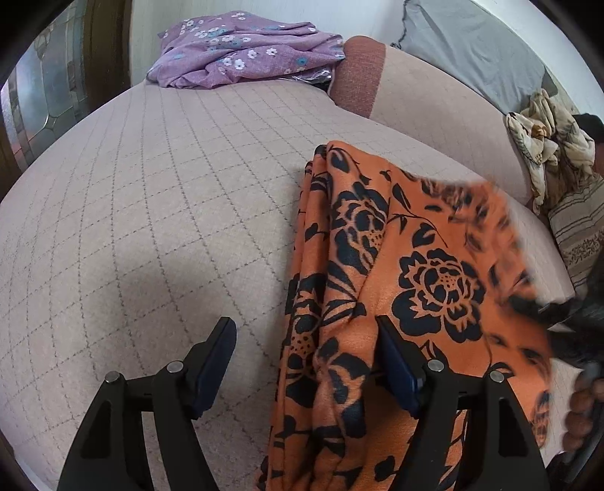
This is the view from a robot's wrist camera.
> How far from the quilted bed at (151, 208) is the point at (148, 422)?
15.8 centimetres
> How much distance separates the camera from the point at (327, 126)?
32.3 centimetres
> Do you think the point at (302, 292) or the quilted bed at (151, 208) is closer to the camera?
The point at (302, 292)
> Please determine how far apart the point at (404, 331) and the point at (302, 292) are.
5.7 centimetres
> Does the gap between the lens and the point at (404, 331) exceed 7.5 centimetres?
Yes
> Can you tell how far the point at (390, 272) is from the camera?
12.1 centimetres
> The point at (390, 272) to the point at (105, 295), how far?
18.0 centimetres
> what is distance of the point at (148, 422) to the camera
8.2 centimetres
